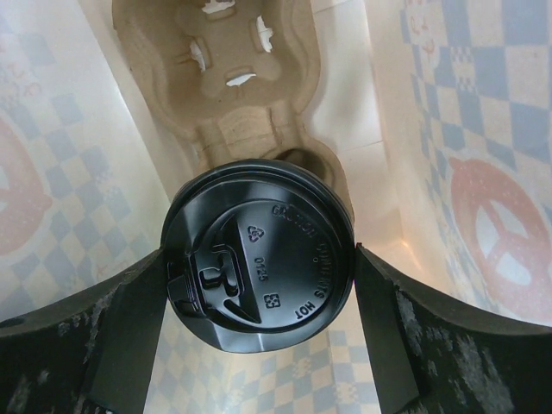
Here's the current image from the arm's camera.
Query: What distance separates pixel (442, 338) from the camera?
Result: Somewhere near 64 mm.
Query: Need the closer of pixel (365, 221) and pixel (283, 154) to the camera.
Result: Pixel (283, 154) is the nearer one.
Query: How far is pixel (230, 239) from me, looking through this camera?
Result: Roughly 138 mm from the viewpoint.
Query: Where along the depth axis is pixel (104, 367), counting from the camera?
Result: It's about 82 mm away.
Query: how far is it pixel (273, 97) to pixel (365, 221)
Result: Roughly 125 mm in a straight line.
Query: Compare pixel (273, 97) with pixel (342, 129): which one is closer to the camera?
Result: Pixel (273, 97) is nearer.
Query: Using depth, how far is pixel (230, 239) from pixel (104, 367)?
Result: The distance is about 66 mm.
